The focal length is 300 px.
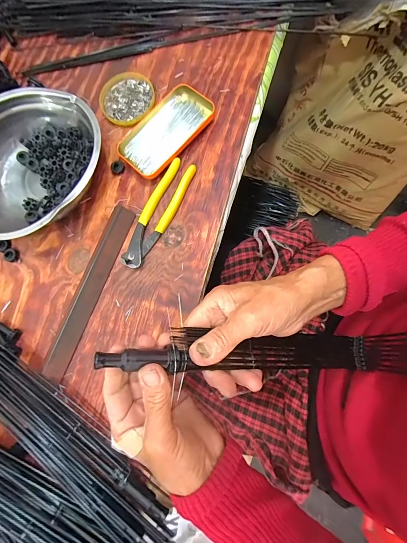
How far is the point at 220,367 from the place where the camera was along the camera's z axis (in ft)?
0.880

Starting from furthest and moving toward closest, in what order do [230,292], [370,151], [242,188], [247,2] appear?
[242,188] > [370,151] > [247,2] > [230,292]

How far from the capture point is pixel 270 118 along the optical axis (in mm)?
1182

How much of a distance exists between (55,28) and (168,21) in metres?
0.198

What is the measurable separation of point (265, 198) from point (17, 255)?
83.3 centimetres

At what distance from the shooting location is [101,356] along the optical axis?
0.232 meters

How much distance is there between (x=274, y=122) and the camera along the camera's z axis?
1.190 m

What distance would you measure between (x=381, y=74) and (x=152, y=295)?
771 millimetres

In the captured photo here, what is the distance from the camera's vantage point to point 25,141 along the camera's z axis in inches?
17.50

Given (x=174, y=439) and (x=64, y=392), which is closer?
(x=174, y=439)

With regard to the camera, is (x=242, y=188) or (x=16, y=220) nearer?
(x=16, y=220)

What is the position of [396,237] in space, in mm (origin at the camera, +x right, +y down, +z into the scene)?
(189, -33, 293)

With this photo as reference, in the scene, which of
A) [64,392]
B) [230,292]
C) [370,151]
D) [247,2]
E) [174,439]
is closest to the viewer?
[174,439]

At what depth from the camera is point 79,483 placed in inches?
13.36

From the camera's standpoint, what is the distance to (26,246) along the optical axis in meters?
0.439

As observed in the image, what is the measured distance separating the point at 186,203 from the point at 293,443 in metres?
0.391

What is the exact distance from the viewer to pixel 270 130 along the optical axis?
1.223 metres

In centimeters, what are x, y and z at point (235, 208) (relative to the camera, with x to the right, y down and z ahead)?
(11.0, -21.7, 104.1)

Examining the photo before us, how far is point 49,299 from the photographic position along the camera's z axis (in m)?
0.419

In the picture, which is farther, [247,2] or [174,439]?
[247,2]

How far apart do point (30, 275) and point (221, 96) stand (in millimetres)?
387

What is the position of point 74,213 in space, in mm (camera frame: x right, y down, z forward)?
(-190, -86, 442)

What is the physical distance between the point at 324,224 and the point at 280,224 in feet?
0.816
